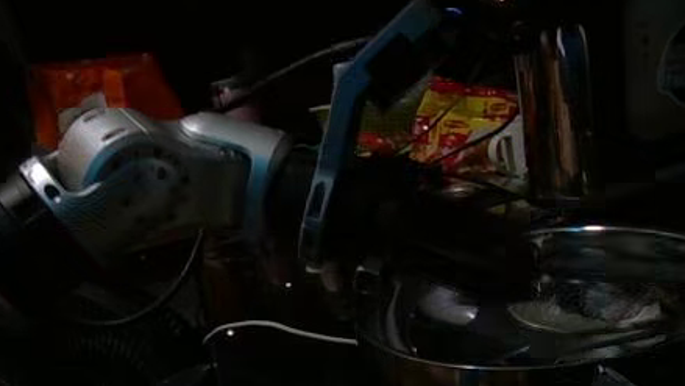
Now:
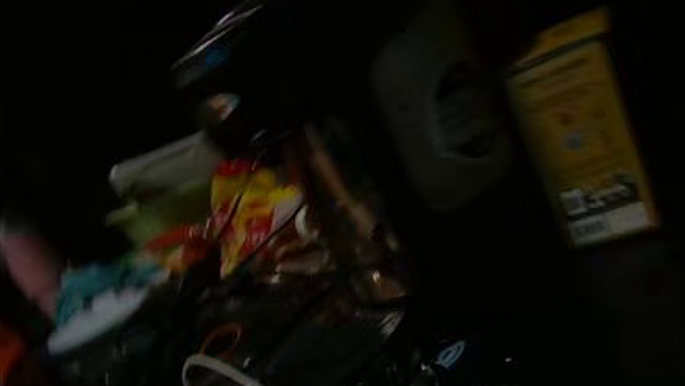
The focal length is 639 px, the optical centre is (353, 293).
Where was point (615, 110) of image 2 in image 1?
out of view
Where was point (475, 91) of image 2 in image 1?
out of view
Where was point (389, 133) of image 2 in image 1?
[622, 59]
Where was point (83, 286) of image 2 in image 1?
hidden
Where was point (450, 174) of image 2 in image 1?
[658, 111]
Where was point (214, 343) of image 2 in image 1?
hidden
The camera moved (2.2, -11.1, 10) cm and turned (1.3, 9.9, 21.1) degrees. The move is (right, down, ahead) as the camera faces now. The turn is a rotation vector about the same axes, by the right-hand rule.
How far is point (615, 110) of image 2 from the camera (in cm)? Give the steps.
Same point in image 1: out of view, so can't triangulate
Depth by eye ≈ 41.1 cm
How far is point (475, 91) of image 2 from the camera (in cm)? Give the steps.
Same point in image 1: out of view, so can't triangulate
Depth by eye ≈ 43.1 cm
